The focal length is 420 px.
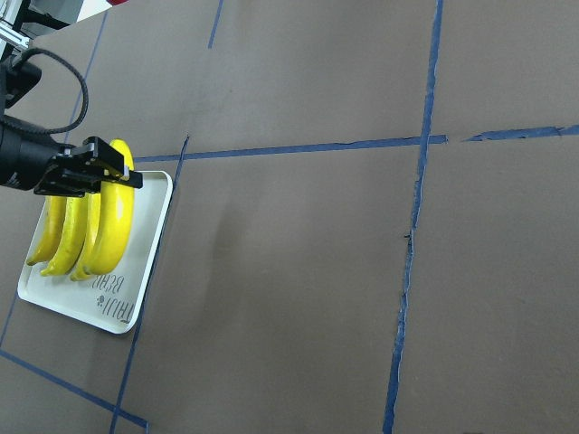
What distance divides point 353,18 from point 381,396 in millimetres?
481

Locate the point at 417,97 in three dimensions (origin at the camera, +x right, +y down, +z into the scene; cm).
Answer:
(14.9, -13.9, 49.1)

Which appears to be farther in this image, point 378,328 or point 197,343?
point 197,343

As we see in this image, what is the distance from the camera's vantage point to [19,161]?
0.44 meters

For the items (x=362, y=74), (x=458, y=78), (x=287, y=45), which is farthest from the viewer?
(x=287, y=45)

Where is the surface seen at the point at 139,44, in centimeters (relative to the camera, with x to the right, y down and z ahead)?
(-31.7, -35.9, 87.8)

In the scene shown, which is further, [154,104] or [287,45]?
[154,104]

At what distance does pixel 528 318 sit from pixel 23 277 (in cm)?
89.2

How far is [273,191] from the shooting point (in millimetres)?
569

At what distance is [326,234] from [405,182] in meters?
0.11

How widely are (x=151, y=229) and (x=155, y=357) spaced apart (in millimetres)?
202

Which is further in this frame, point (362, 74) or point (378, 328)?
point (362, 74)

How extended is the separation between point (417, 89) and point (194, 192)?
0.36 meters

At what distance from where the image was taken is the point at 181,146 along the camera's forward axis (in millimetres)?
704

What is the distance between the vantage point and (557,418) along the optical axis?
0.34 meters

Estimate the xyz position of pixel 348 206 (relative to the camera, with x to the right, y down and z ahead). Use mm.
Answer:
(69, -11, 499)

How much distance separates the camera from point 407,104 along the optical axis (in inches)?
19.50

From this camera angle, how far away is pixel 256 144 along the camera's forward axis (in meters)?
0.61

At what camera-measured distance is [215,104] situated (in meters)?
0.69

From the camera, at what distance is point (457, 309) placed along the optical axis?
1.322 ft

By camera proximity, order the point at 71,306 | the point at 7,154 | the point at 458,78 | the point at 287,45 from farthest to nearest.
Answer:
the point at 71,306
the point at 287,45
the point at 458,78
the point at 7,154

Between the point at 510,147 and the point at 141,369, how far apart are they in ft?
1.83

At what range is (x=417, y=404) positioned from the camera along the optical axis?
39.8 cm
